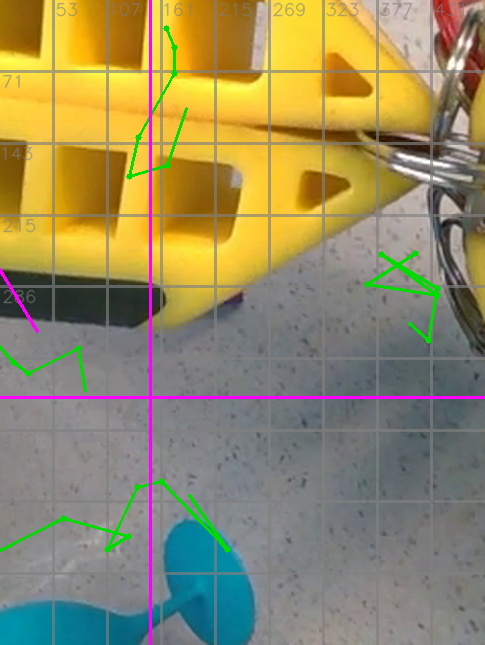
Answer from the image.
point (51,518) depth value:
60 centimetres
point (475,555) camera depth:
34 centimetres
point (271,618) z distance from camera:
45 centimetres
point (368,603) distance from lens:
39 centimetres
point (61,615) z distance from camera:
40 centimetres
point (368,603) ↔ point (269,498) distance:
7 centimetres
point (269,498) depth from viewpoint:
43 centimetres
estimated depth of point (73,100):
8 centimetres
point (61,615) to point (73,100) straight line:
36 centimetres
